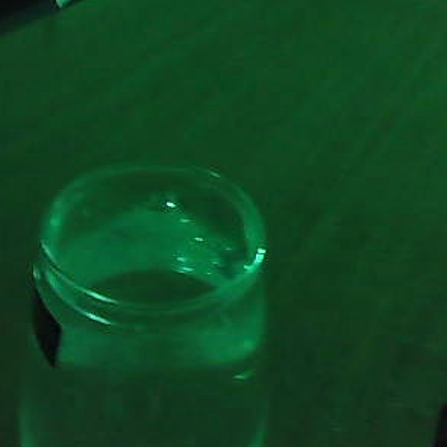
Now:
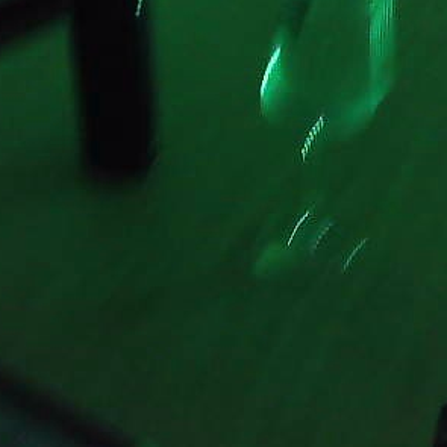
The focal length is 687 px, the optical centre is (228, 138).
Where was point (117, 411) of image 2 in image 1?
out of view
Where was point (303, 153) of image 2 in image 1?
hidden
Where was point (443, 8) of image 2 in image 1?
[424, 82]
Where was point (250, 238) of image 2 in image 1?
out of view
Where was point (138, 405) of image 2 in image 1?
out of view
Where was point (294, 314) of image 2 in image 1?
out of view
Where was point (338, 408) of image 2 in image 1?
out of view
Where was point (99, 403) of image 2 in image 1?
out of view
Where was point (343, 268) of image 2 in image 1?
out of view
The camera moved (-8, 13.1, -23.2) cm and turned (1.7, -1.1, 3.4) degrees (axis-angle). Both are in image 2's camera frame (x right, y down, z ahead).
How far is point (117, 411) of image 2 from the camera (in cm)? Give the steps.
Match in image 1: out of view, so can't triangulate
Depth by eye ≈ 41.6 cm
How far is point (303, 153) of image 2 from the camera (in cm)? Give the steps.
Match in image 1: hidden, so can't triangulate
Depth by eye ≈ 65.3 cm
